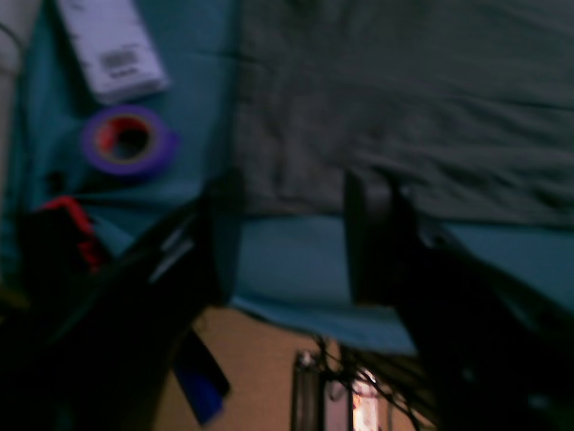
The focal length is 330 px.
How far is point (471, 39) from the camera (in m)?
0.273
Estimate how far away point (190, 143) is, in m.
0.225
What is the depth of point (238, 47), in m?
0.251
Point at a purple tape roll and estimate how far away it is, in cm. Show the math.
Pixel: (127, 120)
Edge pixels: (85, 128), (174, 156)
Apparent size = sqrt((174 - 85)^2 + (156 - 128)^2) = 93 px
Actual size: about 5.7 cm
Depth = focal length * actual size / apparent size = 330 * 5.7 / 93 = 20.2 cm
